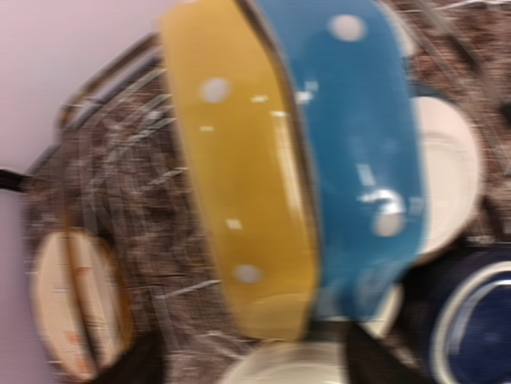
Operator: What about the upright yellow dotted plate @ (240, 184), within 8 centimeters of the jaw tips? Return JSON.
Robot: {"value": true}
